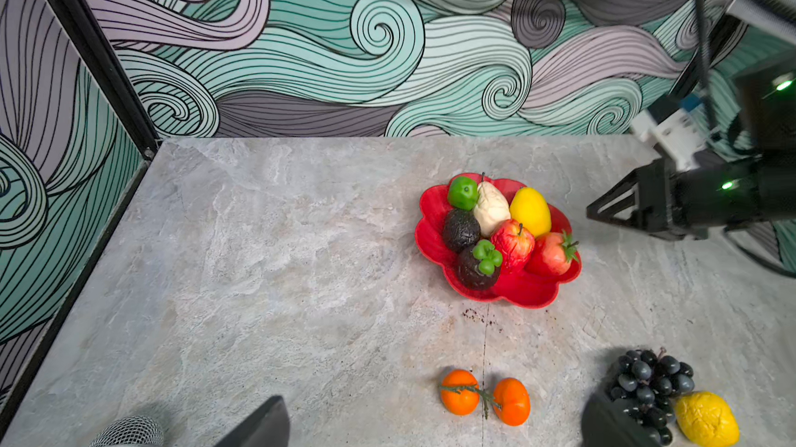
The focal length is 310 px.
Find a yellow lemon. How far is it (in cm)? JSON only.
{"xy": [706, 420], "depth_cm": 33.6}
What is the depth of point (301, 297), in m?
0.409
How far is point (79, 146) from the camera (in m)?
0.456
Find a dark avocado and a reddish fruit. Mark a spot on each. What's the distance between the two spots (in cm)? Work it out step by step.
Dark avocado: at (461, 232), depth ~ 45.7 cm
Reddish fruit: at (553, 257), depth ~ 43.2 cm
Difference across the image ~ 13.1 cm
Depth difference = 45.7 - 43.2 = 2.5 cm
Straight-line distance = sqrt(difference across the image**2 + depth difference**2) = sqrt(13.1**2 + 2.5**2) = 13.3 cm
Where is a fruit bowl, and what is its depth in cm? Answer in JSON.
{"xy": [529, 290], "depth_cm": 44.1}
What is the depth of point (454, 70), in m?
0.654
